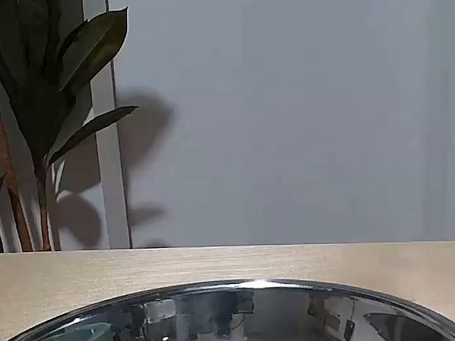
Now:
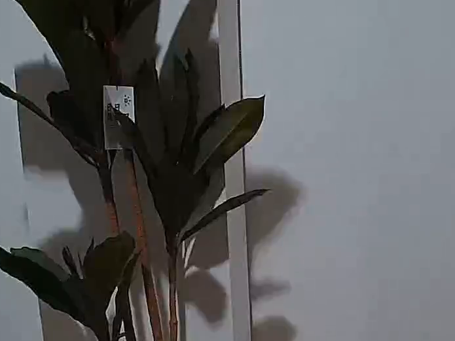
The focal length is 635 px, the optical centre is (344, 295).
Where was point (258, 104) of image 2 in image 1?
[121, 17]
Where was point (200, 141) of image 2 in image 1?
[63, 58]
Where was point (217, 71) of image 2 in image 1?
out of view
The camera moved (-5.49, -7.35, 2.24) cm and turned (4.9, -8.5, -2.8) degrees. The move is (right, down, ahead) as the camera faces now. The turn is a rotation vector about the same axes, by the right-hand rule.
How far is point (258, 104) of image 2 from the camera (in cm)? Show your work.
Match in image 1: (121, 17)
Lens distortion: too large to triangulate
Estimated depth ≈ 129.8 cm
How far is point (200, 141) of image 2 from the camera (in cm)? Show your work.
Match in image 1: (63, 58)
Lens distortion: too large to triangulate
Estimated depth ≈ 136.4 cm
